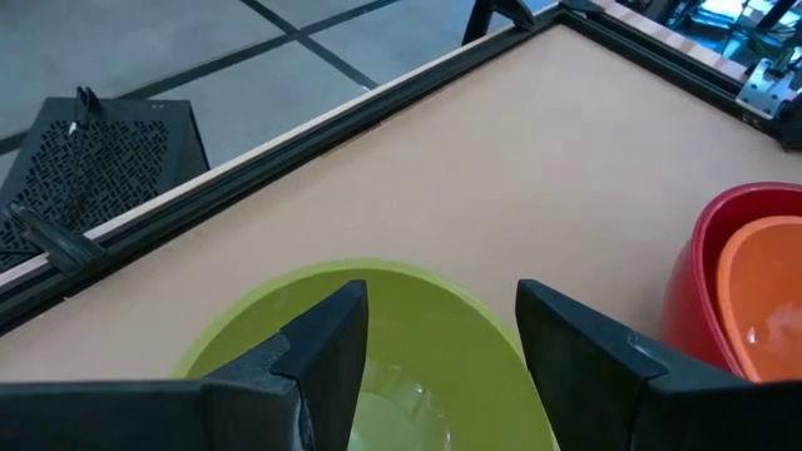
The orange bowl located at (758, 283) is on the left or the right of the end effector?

right

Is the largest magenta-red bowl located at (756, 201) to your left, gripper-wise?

no

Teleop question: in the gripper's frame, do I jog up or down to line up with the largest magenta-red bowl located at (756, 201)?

down

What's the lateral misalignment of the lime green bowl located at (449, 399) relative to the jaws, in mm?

19 to the right

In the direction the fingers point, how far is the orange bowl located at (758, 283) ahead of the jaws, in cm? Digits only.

17.2

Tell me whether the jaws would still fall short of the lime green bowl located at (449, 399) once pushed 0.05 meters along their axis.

yes

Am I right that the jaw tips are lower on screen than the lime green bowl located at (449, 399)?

no

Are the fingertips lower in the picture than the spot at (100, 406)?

no

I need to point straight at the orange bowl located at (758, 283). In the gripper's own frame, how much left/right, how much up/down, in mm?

253 to the right; 85 down

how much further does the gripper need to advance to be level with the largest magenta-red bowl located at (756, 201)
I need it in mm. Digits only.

198

